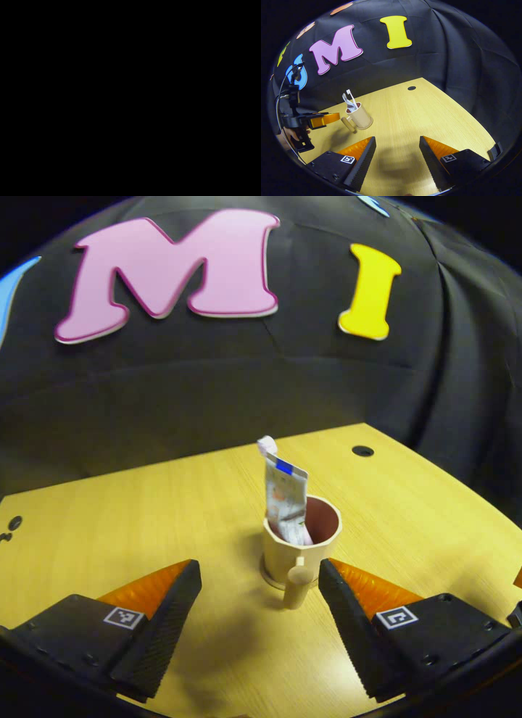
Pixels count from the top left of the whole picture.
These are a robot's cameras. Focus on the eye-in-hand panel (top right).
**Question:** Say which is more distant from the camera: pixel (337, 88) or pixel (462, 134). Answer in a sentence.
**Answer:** Checking pixel (337, 88) against pixel (462, 134), the farther from the camera turns out to be pixel (337, 88).

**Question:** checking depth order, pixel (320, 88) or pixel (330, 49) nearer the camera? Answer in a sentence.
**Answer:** Between pixel (320, 88) and pixel (330, 49), the lens is nearest to pixel (330, 49).

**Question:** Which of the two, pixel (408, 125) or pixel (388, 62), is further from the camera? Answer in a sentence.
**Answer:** Of the pair pixel (408, 125) and pixel (388, 62), the one farther out is pixel (388, 62).

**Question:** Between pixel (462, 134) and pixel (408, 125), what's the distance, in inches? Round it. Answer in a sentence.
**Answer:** The vector from pixel (462, 134) to pixel (408, 125) has a length of 7 in.

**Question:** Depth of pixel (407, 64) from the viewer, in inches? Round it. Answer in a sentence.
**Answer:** As far as I can tell, pixel (407, 64) is 21 in from the camera.

